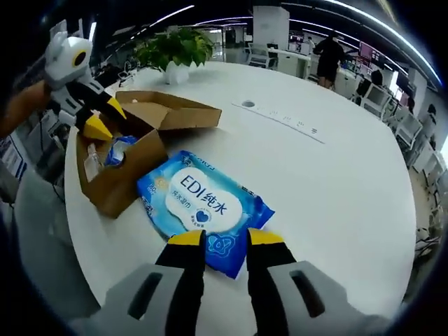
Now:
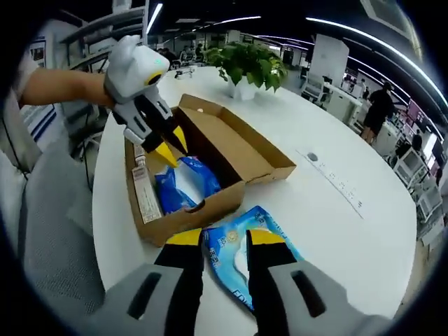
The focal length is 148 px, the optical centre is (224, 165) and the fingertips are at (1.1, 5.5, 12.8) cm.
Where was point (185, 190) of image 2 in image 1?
[119, 157]
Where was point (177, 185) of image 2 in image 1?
[113, 156]
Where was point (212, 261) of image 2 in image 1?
[147, 210]
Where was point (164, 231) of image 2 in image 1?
[105, 192]
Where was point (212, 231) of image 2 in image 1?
[140, 180]
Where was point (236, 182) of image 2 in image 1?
[149, 131]
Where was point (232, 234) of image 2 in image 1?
[161, 180]
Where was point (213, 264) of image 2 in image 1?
[148, 213]
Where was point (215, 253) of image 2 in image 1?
[148, 201]
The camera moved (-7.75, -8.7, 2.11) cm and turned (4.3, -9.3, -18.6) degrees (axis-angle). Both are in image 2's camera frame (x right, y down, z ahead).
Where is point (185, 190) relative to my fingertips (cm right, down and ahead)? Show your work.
In image 1: (119, 157)
Lens distortion: too large to triangulate
Depth ≈ 22.0 cm
Right of the camera ≈ -6.0 cm
Down from the camera ≈ 3.8 cm
From the fingertips = (right, down, depth) - fingertips = (-6.0, 3.8, 22.0) - (1.1, 5.5, 12.8) = (-7.1, -1.7, 9.2) cm
Would the fingertips close on that exact spot? no
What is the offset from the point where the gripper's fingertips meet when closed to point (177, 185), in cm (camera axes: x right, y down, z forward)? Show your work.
In image 1: (113, 156)
Lens distortion: too large to triangulate
Depth ≈ 22.1 cm
Right of the camera ≈ -7.4 cm
Down from the camera ≈ 3.1 cm
From the fingertips = (right, down, depth) - fingertips = (-7.4, 3.1, 22.1) - (1.1, 5.5, 12.8) = (-8.5, -2.4, 9.3) cm
Would the fingertips close on that exact spot? no
